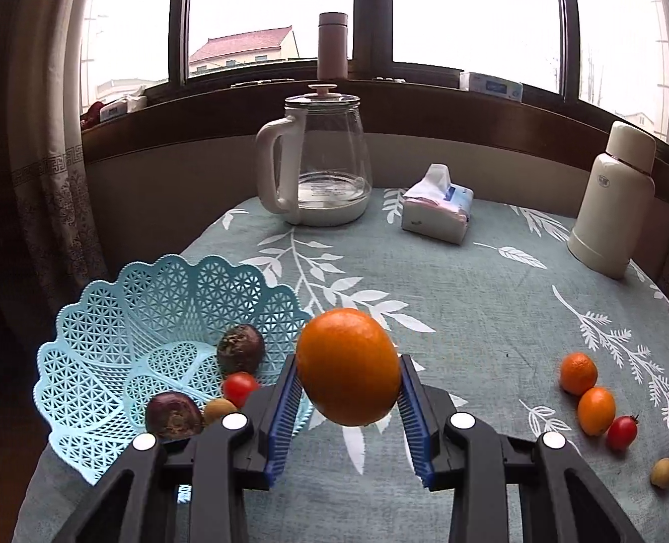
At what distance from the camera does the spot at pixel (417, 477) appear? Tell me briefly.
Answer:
0.160 metres or so.
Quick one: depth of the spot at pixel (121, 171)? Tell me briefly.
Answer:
Approximately 0.686 metres.
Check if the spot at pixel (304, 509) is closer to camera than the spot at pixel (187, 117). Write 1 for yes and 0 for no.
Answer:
1
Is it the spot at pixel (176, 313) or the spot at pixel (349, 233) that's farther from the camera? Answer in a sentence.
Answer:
The spot at pixel (349, 233) is farther.
